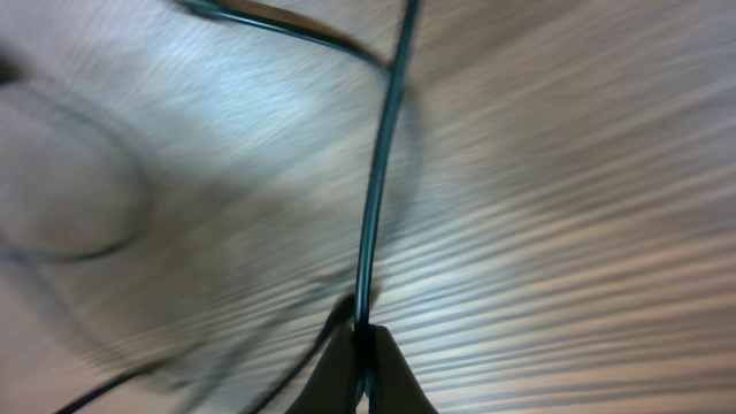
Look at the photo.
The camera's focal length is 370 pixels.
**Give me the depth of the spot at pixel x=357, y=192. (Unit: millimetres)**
150

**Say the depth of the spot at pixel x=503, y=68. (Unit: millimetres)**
112

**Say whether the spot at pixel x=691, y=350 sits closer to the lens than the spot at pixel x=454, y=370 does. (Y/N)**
Y

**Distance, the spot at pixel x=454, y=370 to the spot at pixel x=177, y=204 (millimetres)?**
163

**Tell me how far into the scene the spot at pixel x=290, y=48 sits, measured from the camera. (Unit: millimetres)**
127

